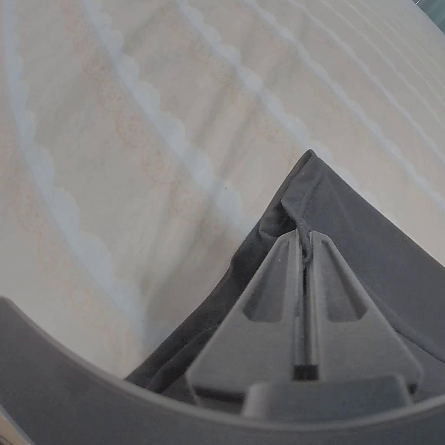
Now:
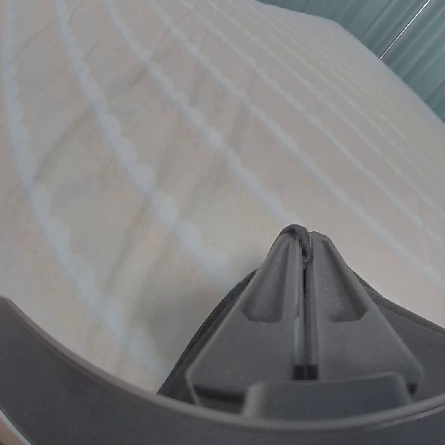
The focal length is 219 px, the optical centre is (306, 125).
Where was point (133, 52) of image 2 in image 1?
out of view
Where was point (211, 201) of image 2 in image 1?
[291, 80]
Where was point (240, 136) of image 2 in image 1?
[307, 37]
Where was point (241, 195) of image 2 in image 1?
[315, 80]
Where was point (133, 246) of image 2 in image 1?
[227, 107]
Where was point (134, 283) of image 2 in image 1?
[228, 138]
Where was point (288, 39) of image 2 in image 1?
out of view
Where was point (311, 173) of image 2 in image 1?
[368, 76]
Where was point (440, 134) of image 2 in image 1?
out of view
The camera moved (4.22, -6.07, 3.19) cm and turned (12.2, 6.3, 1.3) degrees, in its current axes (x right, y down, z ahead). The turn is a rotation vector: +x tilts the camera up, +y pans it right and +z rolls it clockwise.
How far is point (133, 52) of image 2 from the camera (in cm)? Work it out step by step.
Same point in image 1: out of view, so can't triangulate
Depth by eye ~ 21.4 cm
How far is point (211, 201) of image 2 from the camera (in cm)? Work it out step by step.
Same point in image 1: (291, 80)
Lens distortion: too large to triangulate
Depth by eye ~ 16.5 cm
